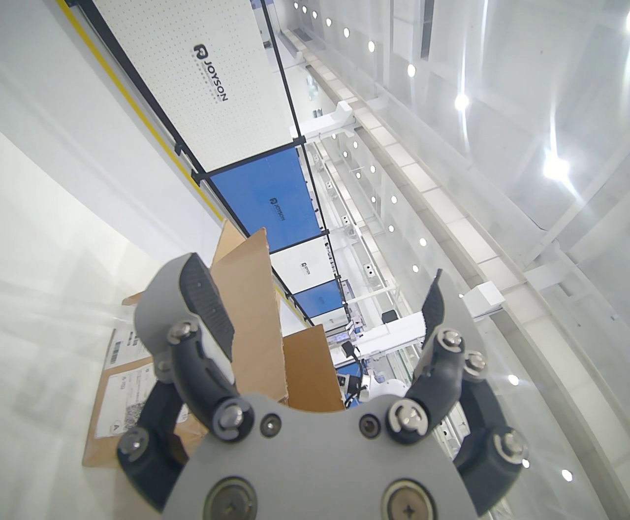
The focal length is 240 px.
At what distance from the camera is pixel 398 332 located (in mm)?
7516

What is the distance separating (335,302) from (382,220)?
6546 mm

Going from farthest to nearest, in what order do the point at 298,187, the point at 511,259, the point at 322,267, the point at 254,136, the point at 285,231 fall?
the point at 511,259 → the point at 322,267 → the point at 285,231 → the point at 298,187 → the point at 254,136

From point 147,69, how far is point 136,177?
870mm

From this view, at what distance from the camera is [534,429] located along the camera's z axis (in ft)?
20.346

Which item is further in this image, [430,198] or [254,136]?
[430,198]

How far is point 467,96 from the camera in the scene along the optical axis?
6960mm

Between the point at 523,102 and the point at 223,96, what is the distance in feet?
25.156

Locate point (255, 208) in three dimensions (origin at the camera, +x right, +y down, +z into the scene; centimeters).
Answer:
(-80.7, -63.9, 289.0)

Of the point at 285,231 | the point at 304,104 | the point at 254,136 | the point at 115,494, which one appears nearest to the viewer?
the point at 115,494

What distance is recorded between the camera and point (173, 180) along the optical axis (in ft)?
6.324

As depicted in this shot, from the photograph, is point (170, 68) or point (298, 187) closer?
point (170, 68)

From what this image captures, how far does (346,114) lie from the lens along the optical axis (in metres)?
9.730

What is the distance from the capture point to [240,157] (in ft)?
7.706

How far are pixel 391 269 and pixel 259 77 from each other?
30.225ft

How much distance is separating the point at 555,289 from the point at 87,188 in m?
10.219

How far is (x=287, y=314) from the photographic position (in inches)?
168.10

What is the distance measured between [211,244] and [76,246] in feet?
6.708

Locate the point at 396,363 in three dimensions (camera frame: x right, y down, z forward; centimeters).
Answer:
(284.8, 388.6, 878.8)

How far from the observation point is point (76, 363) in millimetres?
276

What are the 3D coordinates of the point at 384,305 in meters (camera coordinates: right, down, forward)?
(2.672, 1.898, 9.834)

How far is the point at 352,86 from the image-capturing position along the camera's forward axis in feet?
35.158

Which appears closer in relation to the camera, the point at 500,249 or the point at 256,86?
the point at 256,86
